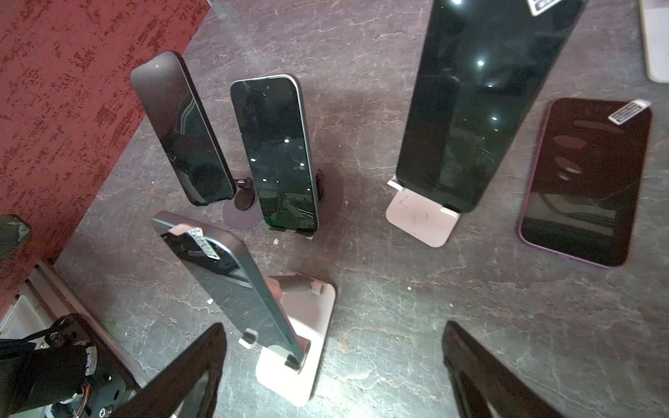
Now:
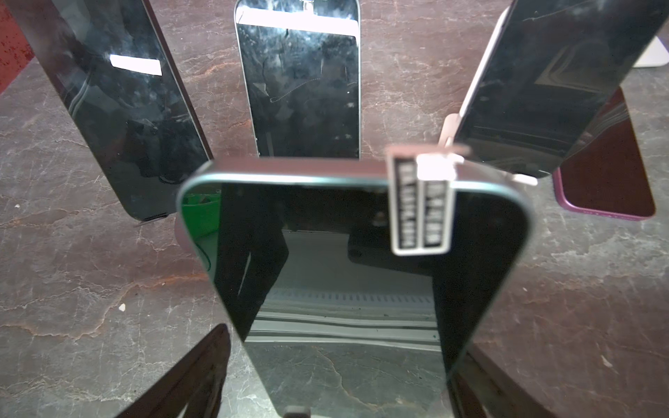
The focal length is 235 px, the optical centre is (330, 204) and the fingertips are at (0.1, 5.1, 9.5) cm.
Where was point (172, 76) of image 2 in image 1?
[205, 124]
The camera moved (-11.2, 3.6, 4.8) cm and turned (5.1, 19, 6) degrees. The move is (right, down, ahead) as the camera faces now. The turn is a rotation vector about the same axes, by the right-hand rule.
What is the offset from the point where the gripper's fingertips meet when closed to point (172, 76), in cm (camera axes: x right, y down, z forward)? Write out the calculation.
Match in image 1: (205, 124)
Lens distortion: small
Without the rotation = (205, 124) rotated by (-5.1, -19, -6) degrees = (74, 149)
Disparity in x = 74 - 172 = -98 px
Pixels from centre = 74 - 330 = -256 px
Depth = (focal length × move right - pixels from centre × move ahead) / disparity = (235 × (-11.2) - (-256) × 4.8) / (-98) = (-2632 - (-1228.8)) / (-98) = -1403.2 / (-98) = 14.3 cm
Right of the camera ≈ -9.6 cm
Down from the camera ≈ -7.3 cm
From the fingertips = (right, down, depth) - fingertips = (-9.6, -7.3, 14.3) - (0.1, 5.1, 9.5) = (-9.7, -12.4, 4.8) cm
If I closed now, would that point be between the fingertips? no
